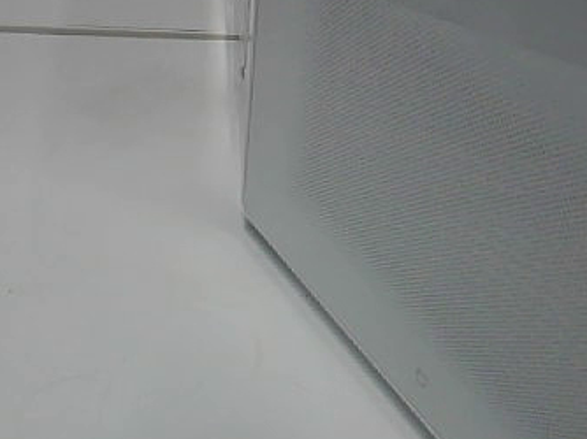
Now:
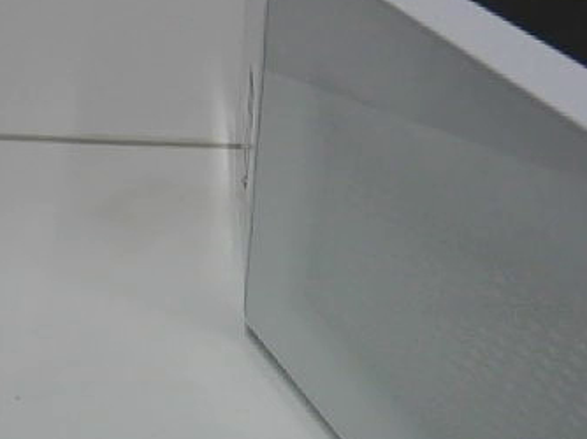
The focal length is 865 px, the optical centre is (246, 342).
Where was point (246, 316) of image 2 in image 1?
[245, 209]
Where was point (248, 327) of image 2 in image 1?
[247, 220]
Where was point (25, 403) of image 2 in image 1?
[17, 296]
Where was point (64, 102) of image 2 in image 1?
out of view
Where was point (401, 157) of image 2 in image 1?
[408, 15]
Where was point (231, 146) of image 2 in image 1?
[229, 37]
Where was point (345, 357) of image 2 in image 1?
[347, 243]
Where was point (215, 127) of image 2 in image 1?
[213, 17]
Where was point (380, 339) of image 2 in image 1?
[384, 221]
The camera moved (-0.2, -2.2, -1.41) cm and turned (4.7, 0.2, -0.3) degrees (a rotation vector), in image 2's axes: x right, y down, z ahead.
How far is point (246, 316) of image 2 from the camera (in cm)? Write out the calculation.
In image 1: (245, 209)
Lens distortion: small
With the camera's turn undone = (245, 209) rotated by (-4.7, -0.2, 0.3) degrees = (243, 281)
Disparity in y = 281 - 316 = -35 px
Pixels from centre = 281 - 342 = -61 px
Depth = (focal length × move down - pixels from centre × move ahead) / disparity = (865 × (-2.2) - (-61) × (-1.41)) / (-35) = (-1903 - 86.01) / (-35) = -1989.01 / (-35) = 56.8 cm
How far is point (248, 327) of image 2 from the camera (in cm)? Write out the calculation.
In image 1: (247, 220)
Lens distortion: small
With the camera's turn undone = (247, 220) rotated by (-4.7, -0.2, 0.3) degrees = (244, 292)
Disparity in y = 292 - 327 = -35 px
Pixels from centre = 292 - 342 = -50 px
Depth = (focal length × move down - pixels from centre × move ahead) / disparity = (865 × (-2.2) - (-50) × (-1.41)) / (-35) = (-1903 - 70.5) / (-35) = -1973.5 / (-35) = 56.4 cm
